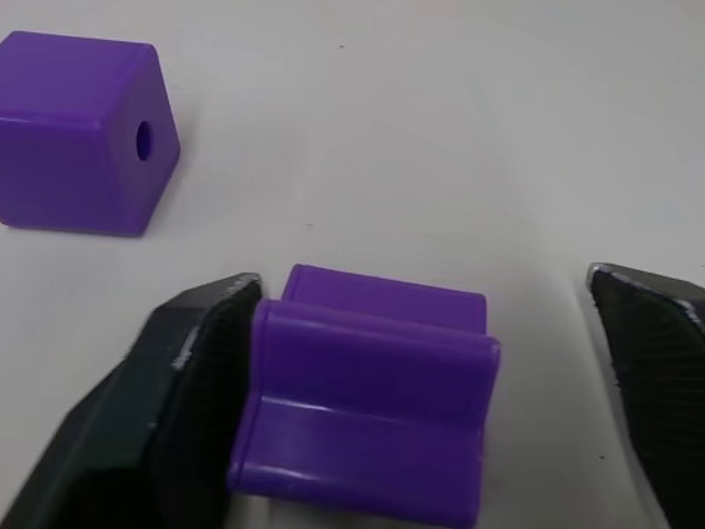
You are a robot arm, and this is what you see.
Give me the depth of the purple block.
[A] 4 cm
[B] 7 cm
Answer: [B] 7 cm
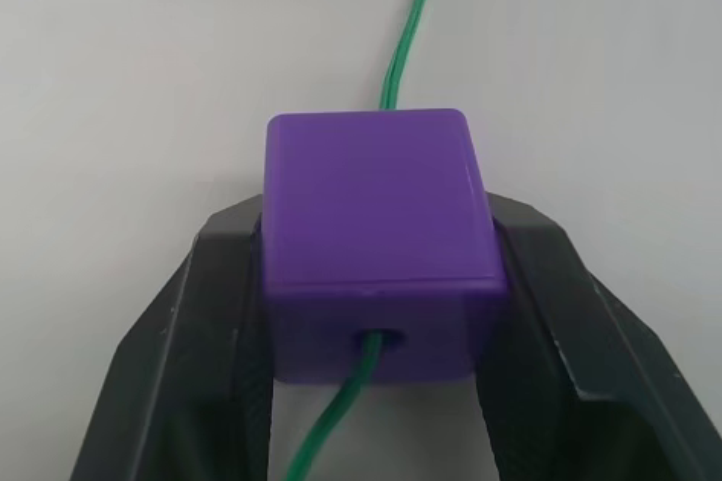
Give me the depth of the purple block.
[A] 7 cm
[B] 2 cm
[C] 5 cm
[D] 3 cm
Answer: [A] 7 cm
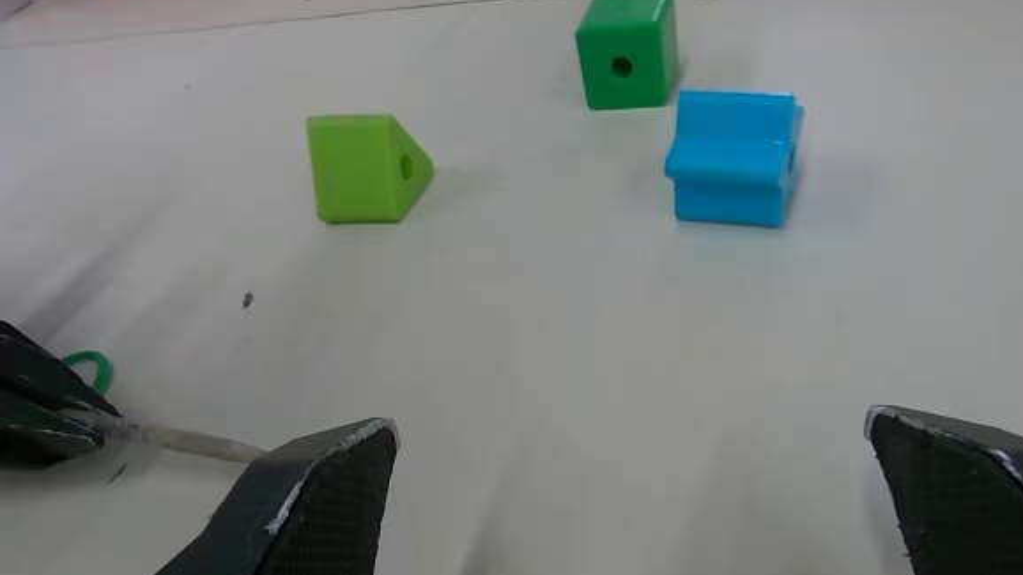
Give me the depth of the dark green block @ (629, 48).
[A] 63 cm
[B] 23 cm
[C] 106 cm
[D] 38 cm
Answer: [B] 23 cm
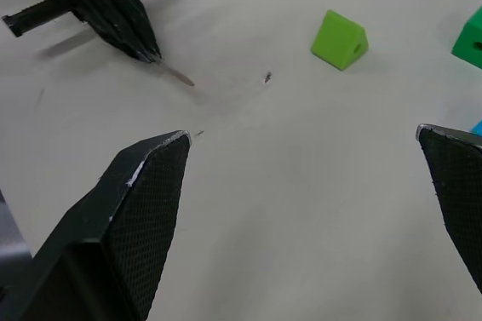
Give me the depth of the light green block.
[A] 22 cm
[B] 10 cm
[C] 107 cm
[D] 49 cm
Answer: [A] 22 cm
